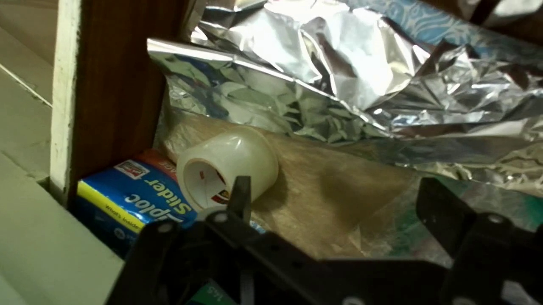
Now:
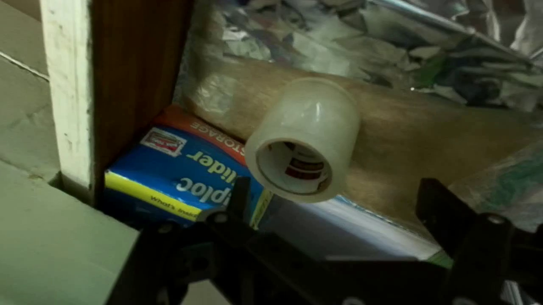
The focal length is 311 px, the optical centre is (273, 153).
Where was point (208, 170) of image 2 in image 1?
[158, 194]
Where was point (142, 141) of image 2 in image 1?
[116, 166]
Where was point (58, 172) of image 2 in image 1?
[48, 176]
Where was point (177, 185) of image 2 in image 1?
[126, 198]
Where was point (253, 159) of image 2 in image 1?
[182, 179]
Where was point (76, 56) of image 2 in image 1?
[66, 87]
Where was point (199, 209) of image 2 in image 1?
[138, 218]
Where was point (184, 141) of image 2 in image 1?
[147, 171]
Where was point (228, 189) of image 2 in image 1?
[169, 210]
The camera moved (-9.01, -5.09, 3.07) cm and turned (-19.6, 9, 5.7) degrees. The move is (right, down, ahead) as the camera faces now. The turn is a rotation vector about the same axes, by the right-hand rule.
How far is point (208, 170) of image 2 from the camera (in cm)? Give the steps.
Match in image 1: (158, 194)
Lens distortion: small
Without the rotation = (158, 194) rotated by (19.6, -9, -5.7) degrees = (97, 100)
Disparity in x = 97 - 208 = -111 px
Pixels from centre = 97 - 273 = -176 px
Depth = (focal length * move right - pixels from centre * move ahead) / disparity = (311 * (-9.01) - (-176) * 3.07) / (-111) = (-2802.11 - (-540.32)) / (-111) = -2261.79 / (-111) = 20.4 cm
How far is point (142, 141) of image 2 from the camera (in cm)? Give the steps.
Match in image 1: (116, 166)
Lens distortion: small
Without the rotation = (116, 166) rotated by (19.6, -9, -5.7) degrees = (37, 73)
Disparity in x = 37 - 142 = -105 px
Pixels from centre = 37 - 273 = -236 px
Depth = (focal length * move right - pixels from centre * move ahead) / disparity = (311 * (-9.01) - (-236) * 3.07) / (-105) = (-2802.11 - (-724.52)) / (-105) = -2077.59 / (-105) = 19.8 cm
